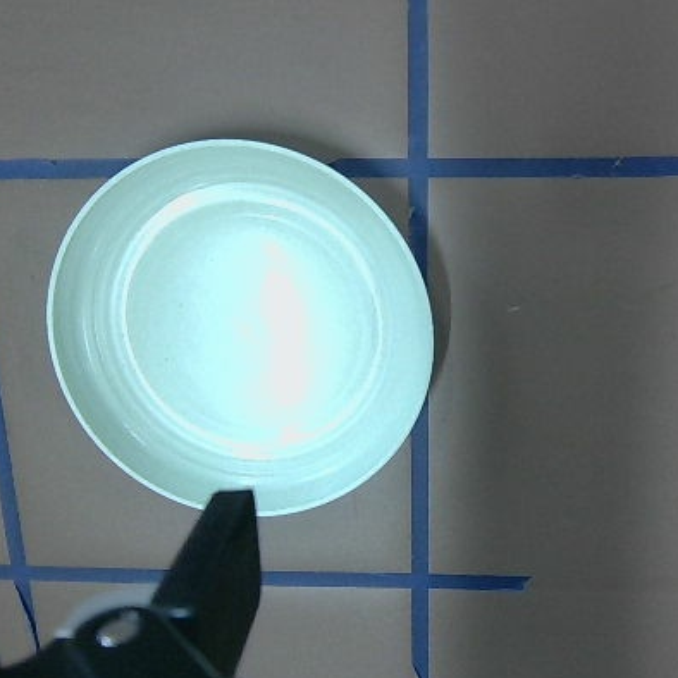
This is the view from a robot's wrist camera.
To reach the plate at [240, 324], the hand has to go left.
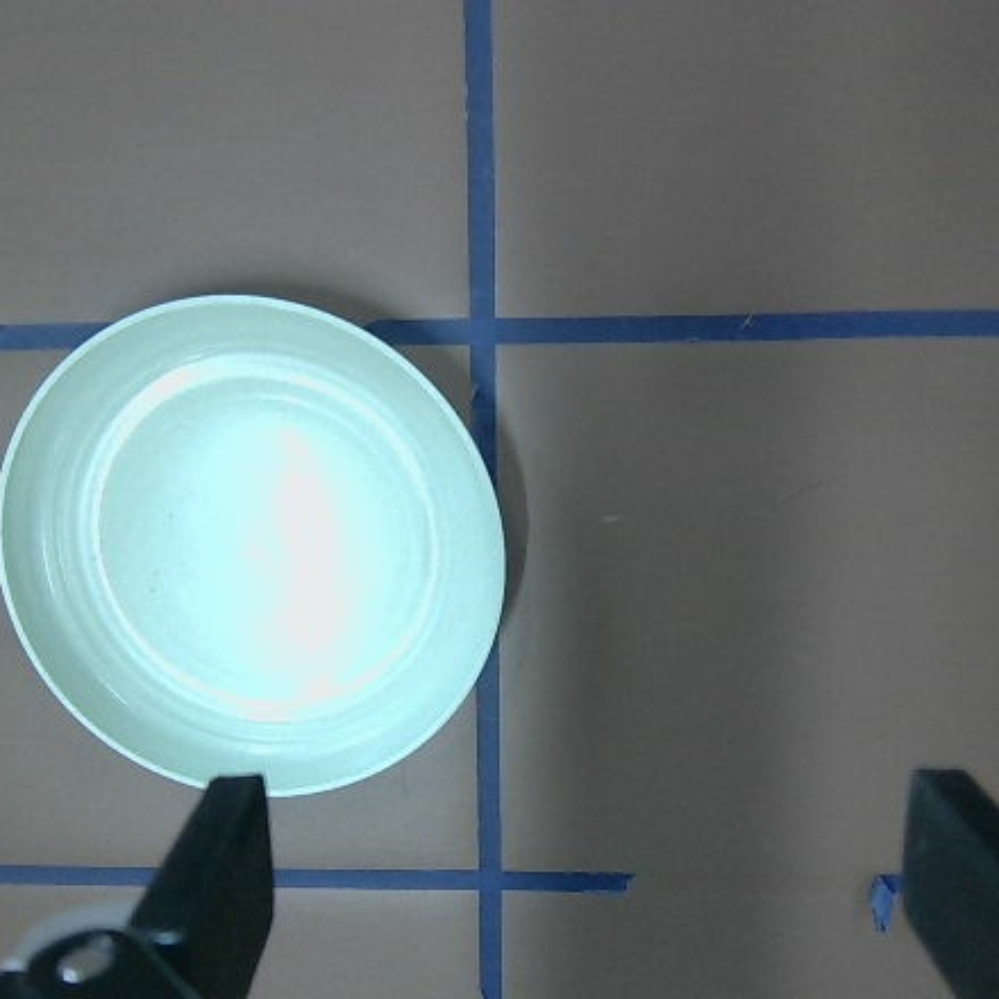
To reach the plate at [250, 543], the hand has to go left.
